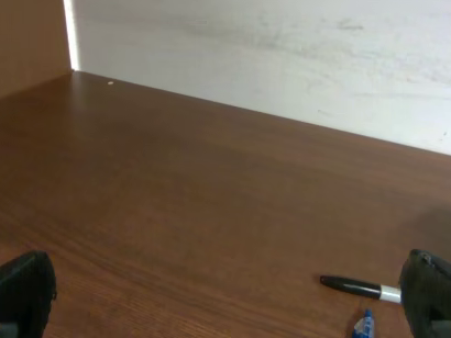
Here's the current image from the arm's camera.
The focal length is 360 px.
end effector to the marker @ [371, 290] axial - 5.9 inches
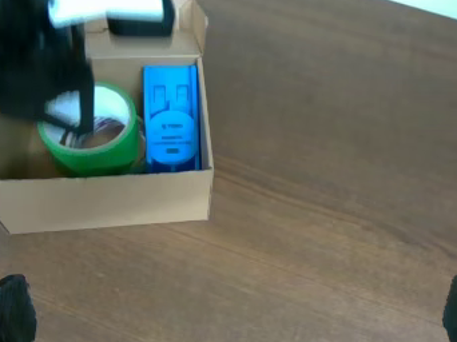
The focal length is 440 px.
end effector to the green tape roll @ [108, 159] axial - 11.1 inches
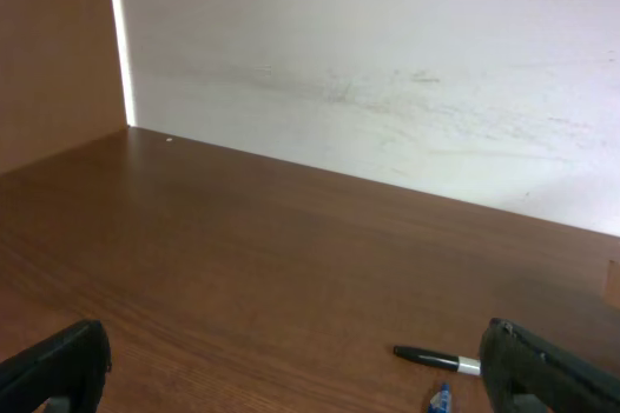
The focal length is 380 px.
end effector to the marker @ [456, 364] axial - 5.8 inches
